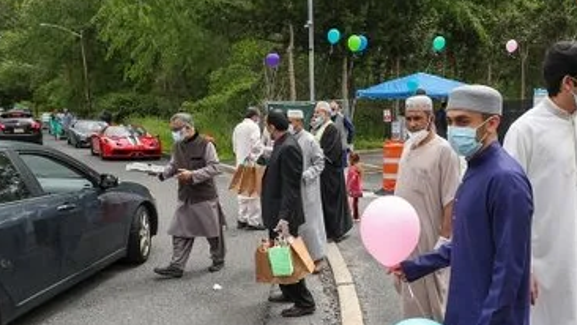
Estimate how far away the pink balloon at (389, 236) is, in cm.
260.9
